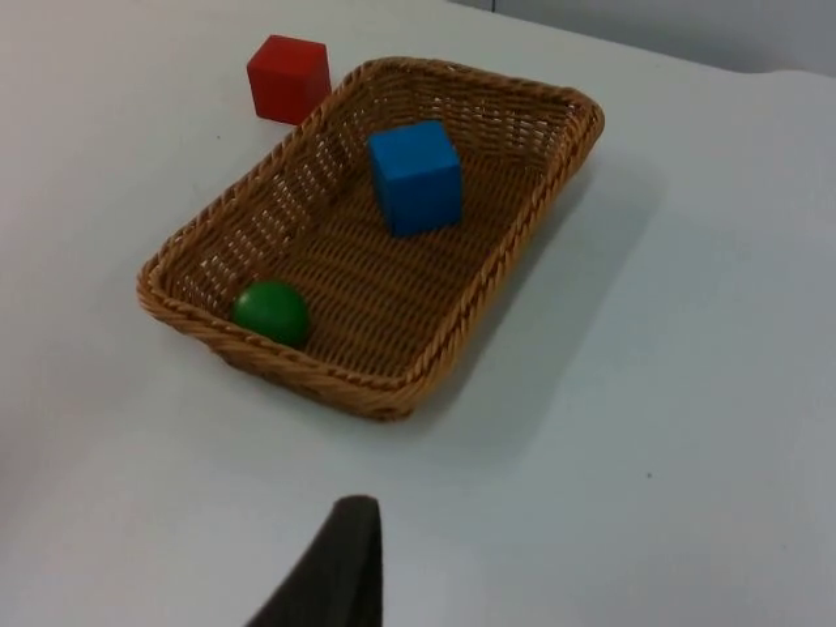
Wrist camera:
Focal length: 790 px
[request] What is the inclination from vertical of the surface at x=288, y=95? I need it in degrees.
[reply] 0 deg
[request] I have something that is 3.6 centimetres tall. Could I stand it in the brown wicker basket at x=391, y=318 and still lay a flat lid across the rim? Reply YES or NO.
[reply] YES
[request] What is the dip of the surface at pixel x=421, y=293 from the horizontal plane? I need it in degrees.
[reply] 2 deg
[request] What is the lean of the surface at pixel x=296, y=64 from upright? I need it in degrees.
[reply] 89 deg
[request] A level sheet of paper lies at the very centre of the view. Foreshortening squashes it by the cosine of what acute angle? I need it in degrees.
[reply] 42 deg
